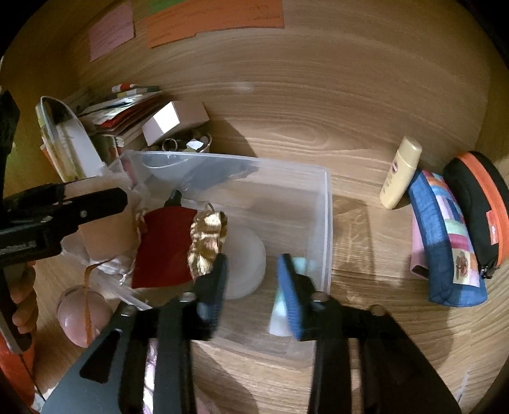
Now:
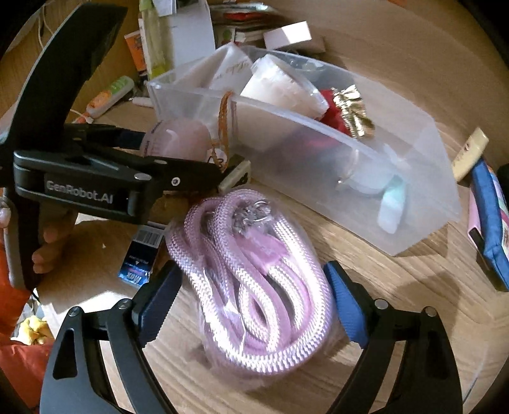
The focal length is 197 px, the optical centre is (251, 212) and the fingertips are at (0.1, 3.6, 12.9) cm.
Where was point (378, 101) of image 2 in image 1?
[259, 170]
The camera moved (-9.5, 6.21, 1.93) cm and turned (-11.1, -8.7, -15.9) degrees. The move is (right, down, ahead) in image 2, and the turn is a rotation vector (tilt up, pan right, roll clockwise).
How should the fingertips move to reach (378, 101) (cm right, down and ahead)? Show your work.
Match in image 1: (259, 170)
Lens distortion: too large to triangulate
Depth by eye ≈ 16.5 cm
Right of the camera ≈ 14.6 cm
Down from the camera ≈ -12.7 cm
From the fingertips = (right, down, depth) − fingertips = (14.6, -12.7, 16.5) − (0.1, 3.6, 12.9) = (14.5, -16.3, 3.6) cm
Between the fingers? no
